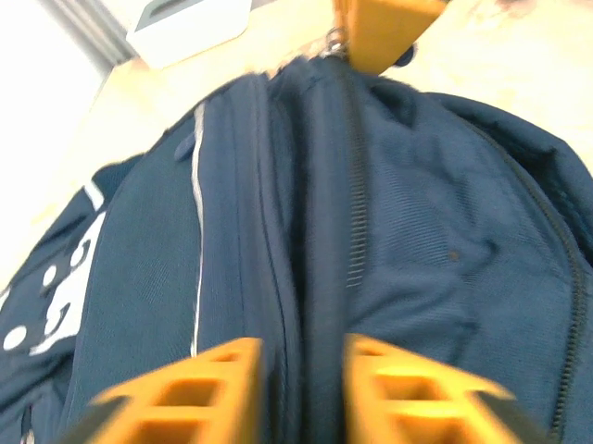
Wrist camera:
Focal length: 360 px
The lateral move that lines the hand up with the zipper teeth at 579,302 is 10.5 cm right.
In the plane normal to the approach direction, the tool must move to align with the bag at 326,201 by 0.9 cm right and 3.1 cm up.
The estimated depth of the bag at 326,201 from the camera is 10.5 cm.
